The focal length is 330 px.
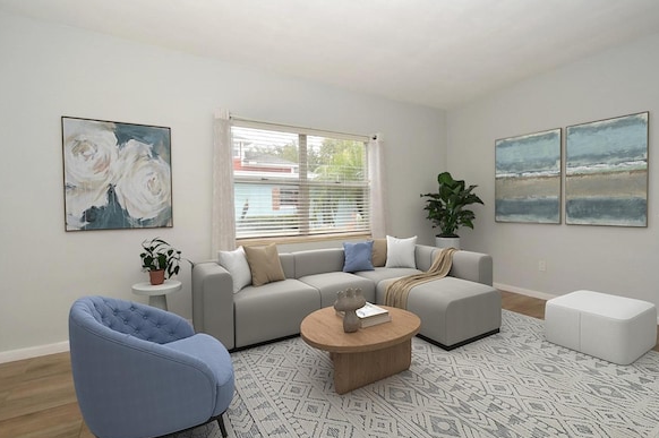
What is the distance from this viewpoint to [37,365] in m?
2.75

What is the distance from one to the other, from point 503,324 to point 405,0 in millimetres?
3126

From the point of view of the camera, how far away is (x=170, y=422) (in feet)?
5.23

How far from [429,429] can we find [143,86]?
3.73 meters

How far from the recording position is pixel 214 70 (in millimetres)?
3603

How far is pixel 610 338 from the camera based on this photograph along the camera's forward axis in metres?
2.45

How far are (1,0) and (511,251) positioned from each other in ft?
19.3

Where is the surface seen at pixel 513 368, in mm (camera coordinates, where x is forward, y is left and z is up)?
(2425, -1375, -1114)

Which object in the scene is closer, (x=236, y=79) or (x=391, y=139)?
(x=236, y=79)

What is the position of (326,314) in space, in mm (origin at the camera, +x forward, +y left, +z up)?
(2602, 20, -749)

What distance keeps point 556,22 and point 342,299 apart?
10.0 feet

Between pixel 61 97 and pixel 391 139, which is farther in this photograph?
pixel 391 139

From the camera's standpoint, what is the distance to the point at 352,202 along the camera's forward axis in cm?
473

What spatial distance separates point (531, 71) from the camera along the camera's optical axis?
398cm

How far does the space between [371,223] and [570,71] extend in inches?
120

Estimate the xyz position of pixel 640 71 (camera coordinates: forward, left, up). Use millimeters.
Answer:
(3234, -3176, 1504)

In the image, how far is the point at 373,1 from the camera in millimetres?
2540

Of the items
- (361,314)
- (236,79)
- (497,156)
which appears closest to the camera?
(361,314)

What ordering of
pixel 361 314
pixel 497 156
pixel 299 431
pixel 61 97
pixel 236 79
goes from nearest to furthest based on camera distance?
pixel 299 431 → pixel 361 314 → pixel 61 97 → pixel 236 79 → pixel 497 156

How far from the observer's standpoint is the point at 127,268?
3.25 meters

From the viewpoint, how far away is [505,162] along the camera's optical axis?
456 cm

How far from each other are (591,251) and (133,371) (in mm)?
4497

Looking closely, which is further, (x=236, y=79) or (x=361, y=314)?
(x=236, y=79)
